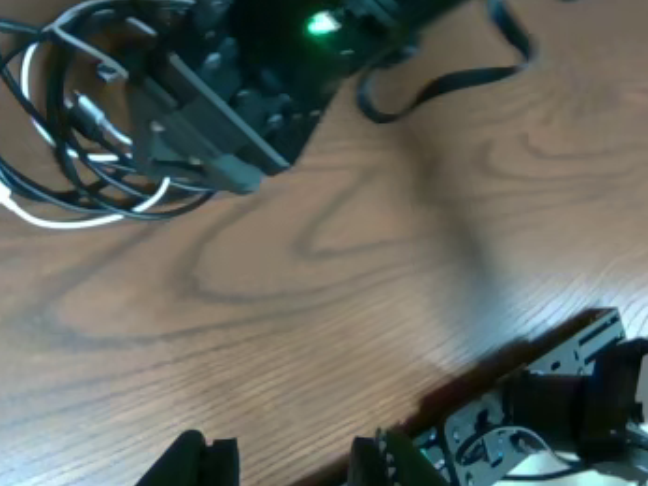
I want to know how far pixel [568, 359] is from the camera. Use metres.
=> 0.581
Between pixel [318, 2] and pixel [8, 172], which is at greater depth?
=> pixel [8, 172]
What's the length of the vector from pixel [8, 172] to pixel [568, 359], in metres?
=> 0.500
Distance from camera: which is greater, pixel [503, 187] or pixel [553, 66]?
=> pixel [553, 66]
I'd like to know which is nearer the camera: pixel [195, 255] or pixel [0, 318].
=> pixel [0, 318]
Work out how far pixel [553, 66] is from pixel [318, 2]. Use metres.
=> 0.570
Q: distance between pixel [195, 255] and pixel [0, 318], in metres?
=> 0.123
